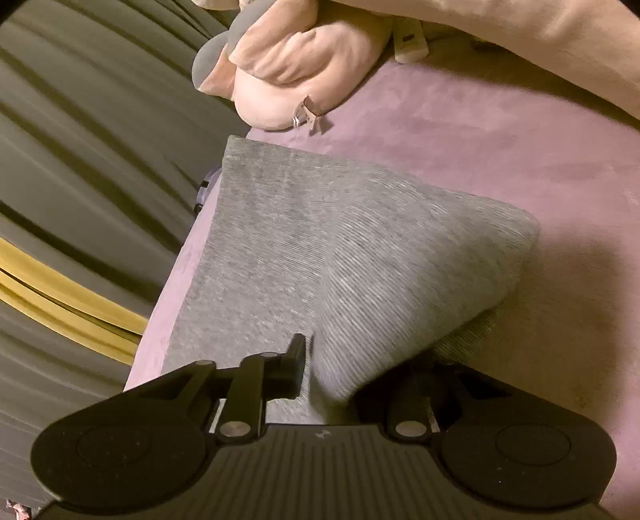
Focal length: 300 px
Checking: how far is point [505, 148] from point [457, 182] (inches)?
It's about 1.7 inches.
Looking at this photo, is point [505, 148] or point [382, 42] farther from where the picture was taken?
Farther: point [382, 42]
Depth of point [457, 182] from the viewer (inches)?
It's 6.6 inches away.
Depth estimate for point [390, 57], please. Answer in inches.
Point [390, 57] sits about 10.6 inches away.
How far is point [88, 390] from me, looking through this camera (inches)?
Point [88, 390] sits about 38.4 inches away.
Of the two, point [525, 224] and point [237, 75], which is closest to the camera?
That's point [525, 224].
Please give distance of point [390, 57] from point [88, 390]. Answer in inches.
60.8 inches
